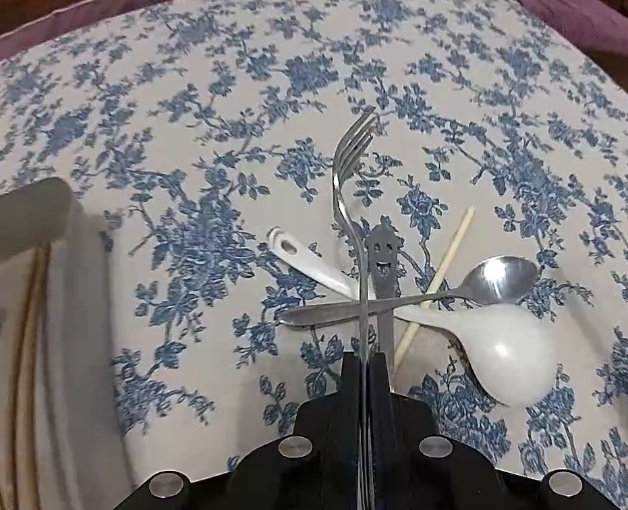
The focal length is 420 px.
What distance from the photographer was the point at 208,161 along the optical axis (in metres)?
0.286

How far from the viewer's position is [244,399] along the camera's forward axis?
0.193 m

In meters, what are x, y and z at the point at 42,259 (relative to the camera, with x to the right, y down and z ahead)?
(-0.185, 0.002, 0.239)

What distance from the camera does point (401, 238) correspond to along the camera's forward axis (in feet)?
0.801

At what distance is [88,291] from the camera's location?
19.8cm

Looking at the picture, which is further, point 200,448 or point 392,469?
point 200,448

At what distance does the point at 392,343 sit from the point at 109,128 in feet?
0.946

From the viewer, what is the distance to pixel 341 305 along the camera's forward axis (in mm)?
219

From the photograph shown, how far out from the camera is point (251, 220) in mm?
255

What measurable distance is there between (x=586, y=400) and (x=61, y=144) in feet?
1.422

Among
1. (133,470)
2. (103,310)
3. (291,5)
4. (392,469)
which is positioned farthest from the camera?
(291,5)

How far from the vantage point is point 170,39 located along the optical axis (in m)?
0.406

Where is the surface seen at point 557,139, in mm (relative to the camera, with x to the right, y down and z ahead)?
(205, -101, 301)

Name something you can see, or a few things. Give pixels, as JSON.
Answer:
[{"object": "steel fork", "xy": [339, 187]}]

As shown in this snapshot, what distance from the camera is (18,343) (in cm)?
20.6

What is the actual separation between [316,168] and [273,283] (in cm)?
9.3

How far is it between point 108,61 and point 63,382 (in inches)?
15.16

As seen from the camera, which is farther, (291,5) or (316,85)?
(291,5)
